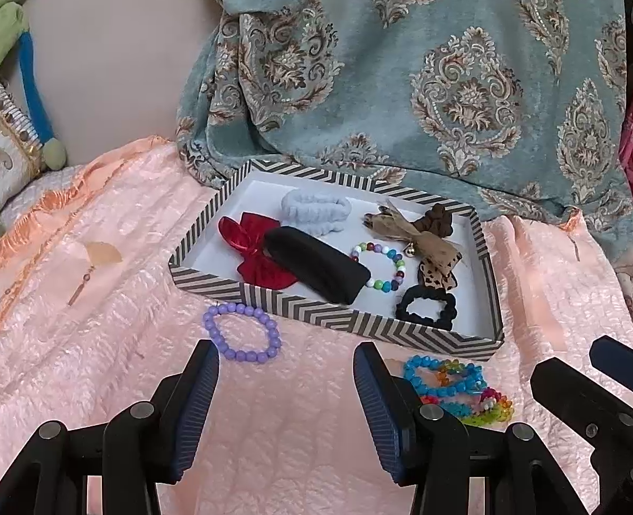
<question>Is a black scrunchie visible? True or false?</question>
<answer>true</answer>
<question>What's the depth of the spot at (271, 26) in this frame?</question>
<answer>40.4 centimeters</answer>
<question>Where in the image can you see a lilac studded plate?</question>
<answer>not found</answer>
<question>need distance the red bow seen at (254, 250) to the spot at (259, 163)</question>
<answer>17.5 centimeters</answer>
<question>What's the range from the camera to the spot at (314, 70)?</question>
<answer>44.9 centimeters</answer>
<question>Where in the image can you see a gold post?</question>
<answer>not visible</answer>
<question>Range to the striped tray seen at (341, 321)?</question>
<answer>28.3 centimeters</answer>
